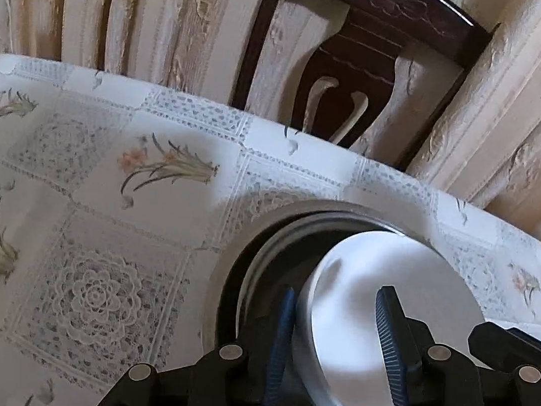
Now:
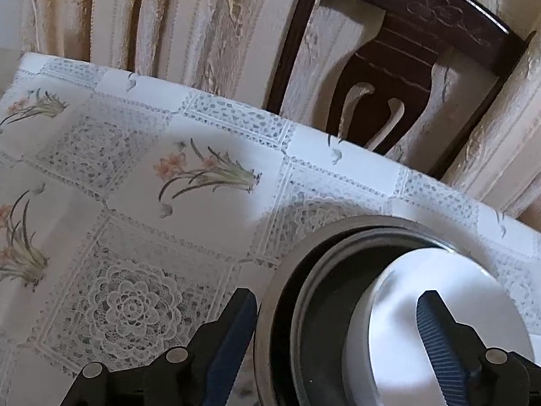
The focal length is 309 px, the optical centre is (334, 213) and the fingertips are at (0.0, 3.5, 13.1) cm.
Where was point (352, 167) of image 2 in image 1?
[309, 157]
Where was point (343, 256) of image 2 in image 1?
[290, 240]
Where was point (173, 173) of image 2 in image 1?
[135, 167]
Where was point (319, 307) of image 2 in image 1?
[267, 289]
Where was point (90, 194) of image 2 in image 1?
[57, 189]
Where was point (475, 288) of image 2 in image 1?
[421, 271]
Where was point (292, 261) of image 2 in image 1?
[238, 244]
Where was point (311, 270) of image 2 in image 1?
[256, 254]
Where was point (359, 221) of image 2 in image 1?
[307, 206]
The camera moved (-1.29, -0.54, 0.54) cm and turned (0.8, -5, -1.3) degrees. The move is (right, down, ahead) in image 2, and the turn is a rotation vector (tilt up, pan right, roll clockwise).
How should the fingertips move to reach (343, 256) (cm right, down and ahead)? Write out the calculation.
Same point in image 1: (290, 240)
Lens distortion: small
Corrected for the turn = (290, 240) rotated by (-0.8, 5, 1.3) degrees = (317, 243)
Shift in x = 317 − 343 = -26 px
Pixels from centre = 317 − 334 = -17 px
Depth = (focal length × move right − pixels from centre × move ahead) / shift = (309 × (-1.29) − (-17) × 0.54) / (-26) = (-398.61 − (-9.18)) / (-26) = -389.43 / (-26) = 15.0 cm
Right of the camera = (x − centre x) × depth / focal length = (343 − 334) × 15.0 / 309 = 0.4 cm
Down from the camera = (y − centre y) × depth / focal length = (256 − 213) × 15.0 / 309 = 2.1 cm
Offset = (right, down, depth) − fingertips = (0.4, 2.1, 15.0) − (0.0, 3.5, 13.1) = (0.4, -1.4, 1.9) cm
Between the fingers? no
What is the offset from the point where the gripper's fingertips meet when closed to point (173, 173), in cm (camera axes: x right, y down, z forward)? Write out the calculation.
Same point in image 1: (135, 167)
Lens distortion: too large to triangulate
Depth by eye ≈ 18.6 cm
Right of the camera ≈ -10.8 cm
Down from the camera ≈ -2.7 cm
Offset = (right, down, depth) − fingertips = (-10.8, -2.7, 18.6) − (0.0, 3.5, 13.1) = (-10.8, -6.2, 5.5) cm
Between the fingers? no
